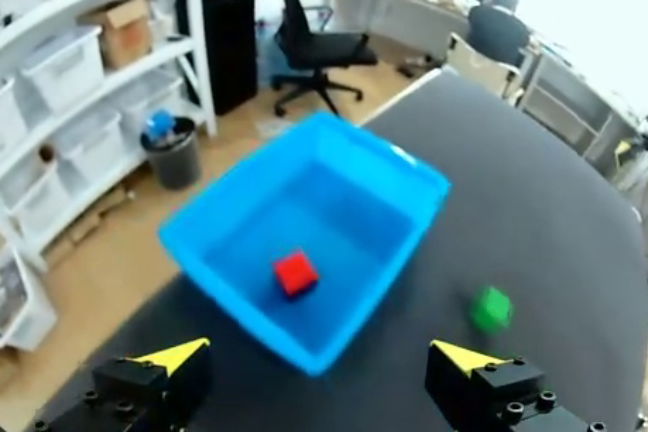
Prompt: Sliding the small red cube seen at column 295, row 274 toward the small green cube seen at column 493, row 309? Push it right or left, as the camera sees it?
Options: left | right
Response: right

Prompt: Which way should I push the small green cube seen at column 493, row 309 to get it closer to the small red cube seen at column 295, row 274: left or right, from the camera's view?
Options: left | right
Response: left

